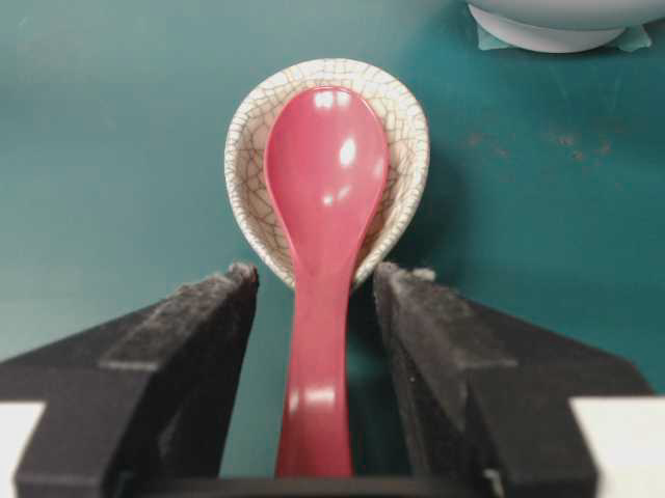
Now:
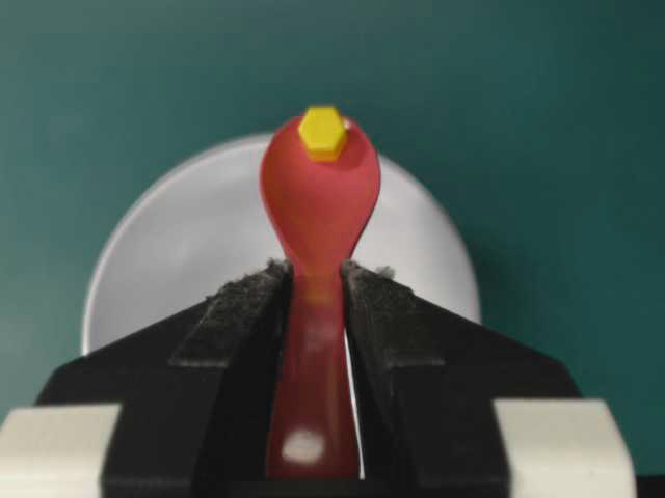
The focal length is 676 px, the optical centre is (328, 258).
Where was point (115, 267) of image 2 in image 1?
out of view
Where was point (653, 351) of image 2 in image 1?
out of view
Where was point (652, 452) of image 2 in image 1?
out of view
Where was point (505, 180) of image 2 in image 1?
out of view
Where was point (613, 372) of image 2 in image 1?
out of view
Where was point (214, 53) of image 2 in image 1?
out of view
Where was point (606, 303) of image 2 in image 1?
out of view
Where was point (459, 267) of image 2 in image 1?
out of view
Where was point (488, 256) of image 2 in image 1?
out of view
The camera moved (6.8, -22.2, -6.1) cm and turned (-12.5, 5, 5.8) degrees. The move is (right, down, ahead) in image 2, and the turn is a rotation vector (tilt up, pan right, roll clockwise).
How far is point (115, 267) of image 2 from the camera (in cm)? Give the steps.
In image 1: out of view, so can't triangulate
Depth: about 27.0 cm
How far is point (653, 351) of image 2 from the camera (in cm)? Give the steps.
In image 1: out of view, so can't triangulate
Depth: about 31.6 cm
